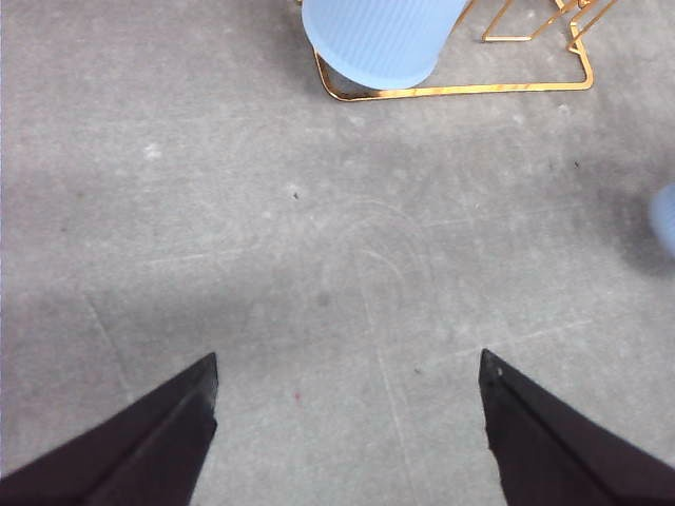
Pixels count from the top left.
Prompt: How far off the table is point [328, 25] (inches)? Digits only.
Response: 2.3

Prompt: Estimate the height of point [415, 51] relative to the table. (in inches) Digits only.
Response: 2.7

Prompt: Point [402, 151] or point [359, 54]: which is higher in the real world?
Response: point [359, 54]

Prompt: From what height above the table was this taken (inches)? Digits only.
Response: 10.0

